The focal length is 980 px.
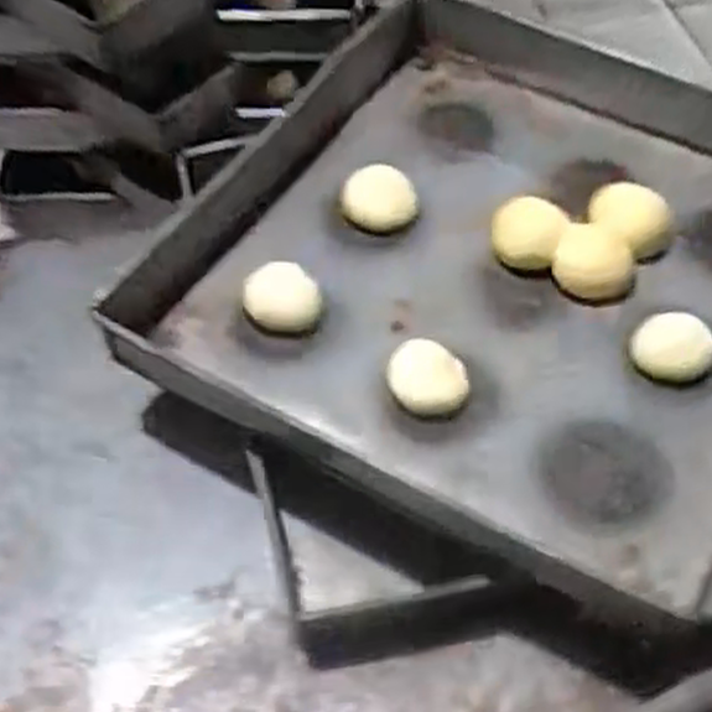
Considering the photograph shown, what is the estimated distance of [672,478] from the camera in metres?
0.66

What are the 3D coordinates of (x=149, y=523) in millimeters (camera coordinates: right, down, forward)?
(-152, 125, 722)

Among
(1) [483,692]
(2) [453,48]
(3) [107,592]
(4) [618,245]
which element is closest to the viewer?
(1) [483,692]

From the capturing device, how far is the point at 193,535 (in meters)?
0.71

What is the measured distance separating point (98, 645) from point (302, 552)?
15.5 cm

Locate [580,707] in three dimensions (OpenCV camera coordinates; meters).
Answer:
(0.147, 0.230, 0.613)

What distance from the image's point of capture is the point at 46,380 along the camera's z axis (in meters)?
0.79

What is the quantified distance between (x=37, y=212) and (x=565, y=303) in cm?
82.3

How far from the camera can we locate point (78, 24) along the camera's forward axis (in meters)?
1.09

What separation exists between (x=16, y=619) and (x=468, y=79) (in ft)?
2.00

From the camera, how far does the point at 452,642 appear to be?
0.64 m

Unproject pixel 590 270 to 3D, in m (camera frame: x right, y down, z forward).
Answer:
(0.181, -0.064, 0.763)

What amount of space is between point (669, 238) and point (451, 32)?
287 millimetres

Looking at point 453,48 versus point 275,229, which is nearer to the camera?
point 275,229

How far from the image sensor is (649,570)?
62.3cm

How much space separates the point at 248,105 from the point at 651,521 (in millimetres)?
748

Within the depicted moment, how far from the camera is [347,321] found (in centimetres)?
76.4

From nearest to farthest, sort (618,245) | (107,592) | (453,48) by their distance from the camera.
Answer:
(107,592)
(618,245)
(453,48)

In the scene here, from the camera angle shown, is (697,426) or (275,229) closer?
(697,426)

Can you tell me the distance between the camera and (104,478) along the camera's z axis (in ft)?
2.46

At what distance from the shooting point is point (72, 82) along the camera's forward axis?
114.8 centimetres

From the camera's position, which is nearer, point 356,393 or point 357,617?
point 357,617

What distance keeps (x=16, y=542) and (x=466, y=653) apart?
0.33 metres
